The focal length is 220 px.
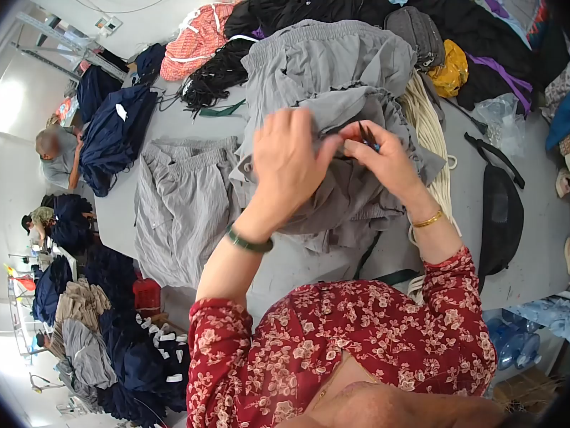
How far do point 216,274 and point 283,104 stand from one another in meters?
0.303

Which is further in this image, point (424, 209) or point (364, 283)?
point (364, 283)

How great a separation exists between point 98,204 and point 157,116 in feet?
1.925

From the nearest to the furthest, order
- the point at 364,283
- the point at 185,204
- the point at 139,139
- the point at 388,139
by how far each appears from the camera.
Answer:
the point at 388,139 → the point at 364,283 → the point at 185,204 → the point at 139,139

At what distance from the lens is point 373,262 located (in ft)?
1.562

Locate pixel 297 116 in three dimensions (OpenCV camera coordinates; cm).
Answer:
(1.5, -11.0, 23.0)

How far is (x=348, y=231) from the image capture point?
454mm

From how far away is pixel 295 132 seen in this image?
229 mm

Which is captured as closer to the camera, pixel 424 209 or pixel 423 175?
pixel 424 209

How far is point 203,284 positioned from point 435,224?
35.1 centimetres

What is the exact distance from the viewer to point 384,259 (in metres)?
0.472

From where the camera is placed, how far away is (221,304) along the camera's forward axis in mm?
275

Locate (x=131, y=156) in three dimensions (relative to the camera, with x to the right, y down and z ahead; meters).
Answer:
(-0.657, -0.242, 0.747)

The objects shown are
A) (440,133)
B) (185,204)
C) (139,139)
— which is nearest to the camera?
(440,133)

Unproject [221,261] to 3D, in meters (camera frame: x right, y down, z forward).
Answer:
(-0.087, 0.066, 0.286)

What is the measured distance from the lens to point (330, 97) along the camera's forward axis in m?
0.271

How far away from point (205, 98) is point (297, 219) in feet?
2.002

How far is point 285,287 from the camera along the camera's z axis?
537 millimetres

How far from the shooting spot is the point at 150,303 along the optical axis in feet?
4.654

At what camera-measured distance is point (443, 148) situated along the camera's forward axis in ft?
1.380

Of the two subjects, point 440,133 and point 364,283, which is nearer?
point 364,283

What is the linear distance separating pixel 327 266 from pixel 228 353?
341 mm

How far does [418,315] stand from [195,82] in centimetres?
90.4
